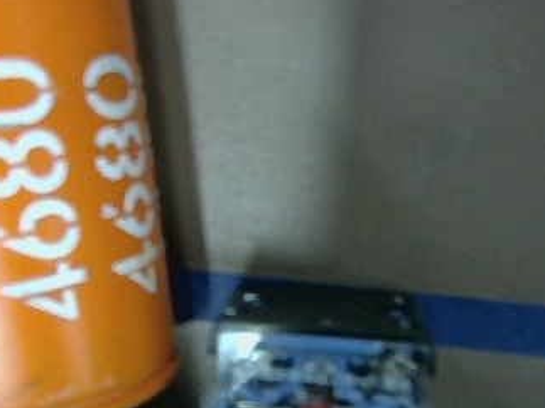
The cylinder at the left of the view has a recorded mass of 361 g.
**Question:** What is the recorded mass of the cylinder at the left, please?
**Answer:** Its recorded mass is 361 g.

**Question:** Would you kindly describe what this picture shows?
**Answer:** A blurry close-up shows an orange cylinder with white stencilled numbers on the left, a dark and silvery device at the bottom, and a blue strip running across a plain brownish-grey surface.

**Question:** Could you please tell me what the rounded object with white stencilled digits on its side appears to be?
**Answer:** It appears to be a cylinder, possibly a large battery cell, marked with the number 4680.

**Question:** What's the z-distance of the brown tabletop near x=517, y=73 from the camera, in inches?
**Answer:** 5.3 inches.

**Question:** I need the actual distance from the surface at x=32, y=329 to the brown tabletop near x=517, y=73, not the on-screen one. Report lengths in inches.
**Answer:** 3.5 inches.

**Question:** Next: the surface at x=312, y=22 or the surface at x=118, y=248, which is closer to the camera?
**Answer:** The surface at x=118, y=248.

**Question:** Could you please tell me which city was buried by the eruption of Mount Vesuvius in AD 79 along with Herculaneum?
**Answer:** The city was Pompeii.

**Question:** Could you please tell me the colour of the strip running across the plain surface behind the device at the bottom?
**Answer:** The strip is blue.

